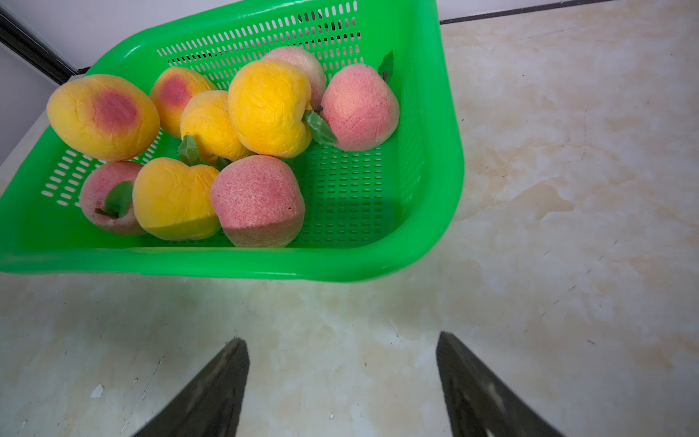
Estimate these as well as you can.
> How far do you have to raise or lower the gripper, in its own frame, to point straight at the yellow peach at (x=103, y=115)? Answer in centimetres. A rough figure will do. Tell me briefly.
It's 6 cm up in the gripper's frame.
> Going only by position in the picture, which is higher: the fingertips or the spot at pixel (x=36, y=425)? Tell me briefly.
The fingertips are higher in the picture.
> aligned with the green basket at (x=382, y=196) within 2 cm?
Nope.
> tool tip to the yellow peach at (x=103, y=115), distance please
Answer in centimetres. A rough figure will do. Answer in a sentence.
Measured from the fingertips, the yellow peach at (x=103, y=115) is 27 cm away.
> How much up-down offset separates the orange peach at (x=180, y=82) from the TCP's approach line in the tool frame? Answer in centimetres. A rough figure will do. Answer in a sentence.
For the arm to point straight at the orange peach at (x=180, y=82), its up/down shift in the gripper's own frame is 9 cm up.
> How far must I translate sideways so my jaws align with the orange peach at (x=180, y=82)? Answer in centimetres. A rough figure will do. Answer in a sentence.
Measured left/right from the fingertips, the orange peach at (x=180, y=82) sits 18 cm to the left.
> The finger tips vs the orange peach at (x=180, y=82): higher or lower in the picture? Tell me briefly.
The finger tips are lower in the picture.
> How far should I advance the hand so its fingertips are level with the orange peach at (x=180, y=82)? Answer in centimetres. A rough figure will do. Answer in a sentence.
The approach-axis offset between the TCP and the orange peach at (x=180, y=82) is 24 cm.
